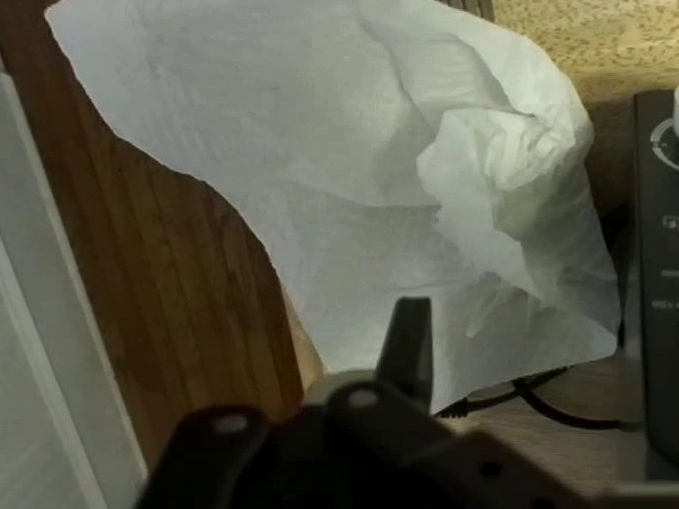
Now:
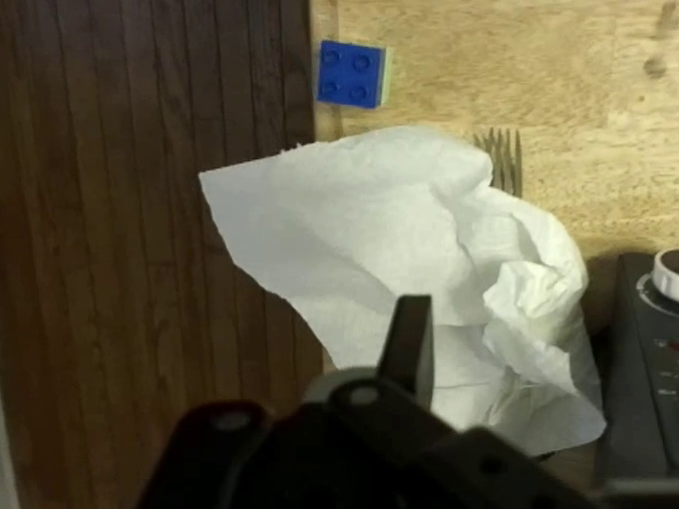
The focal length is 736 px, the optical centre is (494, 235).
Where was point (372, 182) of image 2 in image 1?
[255, 6]
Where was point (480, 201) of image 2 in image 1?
[411, 21]
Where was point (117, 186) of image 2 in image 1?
hidden
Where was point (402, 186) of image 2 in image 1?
[301, 10]
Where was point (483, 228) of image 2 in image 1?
[424, 63]
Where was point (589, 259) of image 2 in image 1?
[596, 104]
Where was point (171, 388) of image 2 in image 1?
[240, 282]
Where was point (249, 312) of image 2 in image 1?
hidden
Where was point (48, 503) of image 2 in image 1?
[145, 393]
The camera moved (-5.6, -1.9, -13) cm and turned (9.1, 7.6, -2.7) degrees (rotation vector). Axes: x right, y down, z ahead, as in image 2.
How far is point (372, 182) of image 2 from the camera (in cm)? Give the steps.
Same point in image 1: (255, 6)
Lens distortion: small
With the camera's turn undone = (255, 6) rotated by (-9.1, -7.6, 2.7) degrees = (162, 108)
Disparity in x = 162 - 372 = -210 px
Pixels from centre = 162 - 494 = -332 px
Depth = (focal length × move right - pixels from centre × move ahead) / disparity = (736 × (-5.6) - (-332) × (-13)) / (-210) = (-4121.6 - 4316) / (-210) = -8437.6 / (-210) = 40.2 cm
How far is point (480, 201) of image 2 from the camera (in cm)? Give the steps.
Same point in image 1: (411, 21)
Lens distortion: small
With the camera's turn undone = (411, 21) rotated by (-9.1, -7.6, 2.7) degrees = (322, 134)
Disparity in x = 322 - 480 = -158 px
Pixels from centre = 322 - 494 = -172 px
Depth = (focal length × move right - pixels from centre × move ahead) / disparity = (736 × (-5.6) - (-172) × (-13)) / (-158) = (-4121.6 - 2236) / (-158) = -6357.6 / (-158) = 40.2 cm
